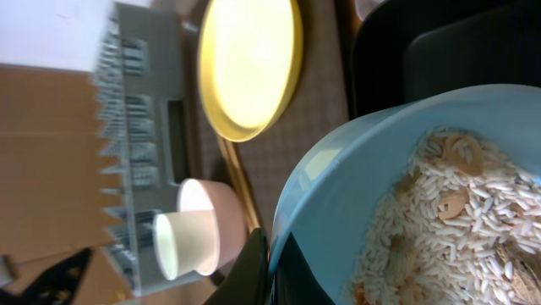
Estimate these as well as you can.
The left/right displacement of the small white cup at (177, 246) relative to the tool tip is 9.8 centimeters left.
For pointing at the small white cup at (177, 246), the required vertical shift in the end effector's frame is down.
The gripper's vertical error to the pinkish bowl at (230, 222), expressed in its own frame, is 13.3 centimeters down.
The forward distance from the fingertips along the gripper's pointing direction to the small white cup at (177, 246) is 15.2 centimeters.
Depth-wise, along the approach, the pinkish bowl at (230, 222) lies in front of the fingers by 17.9 centimeters.
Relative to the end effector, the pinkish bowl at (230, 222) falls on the left.
